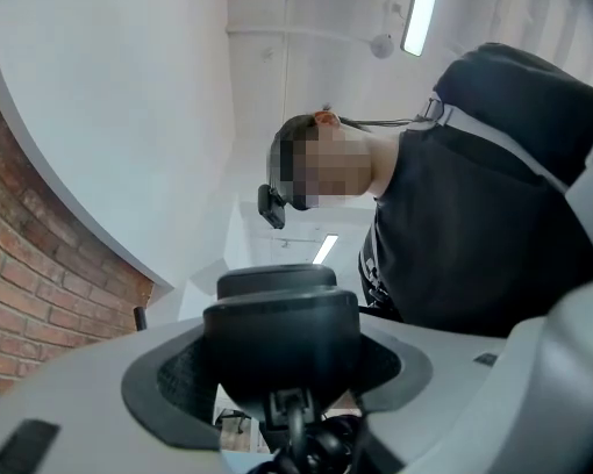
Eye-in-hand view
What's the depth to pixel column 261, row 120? 1615 millimetres.
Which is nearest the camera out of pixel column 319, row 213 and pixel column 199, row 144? Pixel column 199, row 144.
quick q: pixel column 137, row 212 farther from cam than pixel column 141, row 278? No.
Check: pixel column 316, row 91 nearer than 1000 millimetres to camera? No.
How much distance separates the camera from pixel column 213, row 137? 1082 millimetres.
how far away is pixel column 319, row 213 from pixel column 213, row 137 1000 millimetres.
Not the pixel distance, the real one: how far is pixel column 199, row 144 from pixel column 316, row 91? 1334 millimetres.
